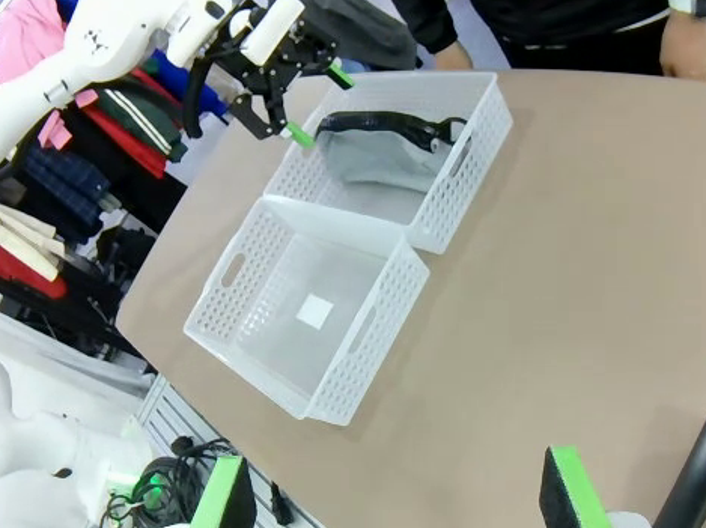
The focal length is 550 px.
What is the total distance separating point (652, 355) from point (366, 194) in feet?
1.416

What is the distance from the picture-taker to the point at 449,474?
0.463m

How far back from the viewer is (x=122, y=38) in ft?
1.682

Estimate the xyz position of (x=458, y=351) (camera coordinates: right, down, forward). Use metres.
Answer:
(0.103, 0.085, 0.524)

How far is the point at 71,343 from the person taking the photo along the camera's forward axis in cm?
264.3

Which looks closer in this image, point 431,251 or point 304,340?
point 431,251

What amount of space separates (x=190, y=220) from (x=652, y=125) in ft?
2.705

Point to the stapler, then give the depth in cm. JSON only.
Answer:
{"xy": [702, 477], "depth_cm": 29.3}

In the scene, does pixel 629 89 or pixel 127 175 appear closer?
pixel 629 89

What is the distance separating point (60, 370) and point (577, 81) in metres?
2.081

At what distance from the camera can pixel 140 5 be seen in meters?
0.506

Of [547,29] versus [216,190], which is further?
[216,190]

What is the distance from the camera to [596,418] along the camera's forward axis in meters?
0.405

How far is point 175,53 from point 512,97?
15.89 inches

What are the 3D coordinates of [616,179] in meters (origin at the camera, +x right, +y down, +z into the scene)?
(0.261, -0.089, 0.501)

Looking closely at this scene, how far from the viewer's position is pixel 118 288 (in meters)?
3.140

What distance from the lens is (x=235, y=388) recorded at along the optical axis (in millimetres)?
708

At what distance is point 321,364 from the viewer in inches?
24.74
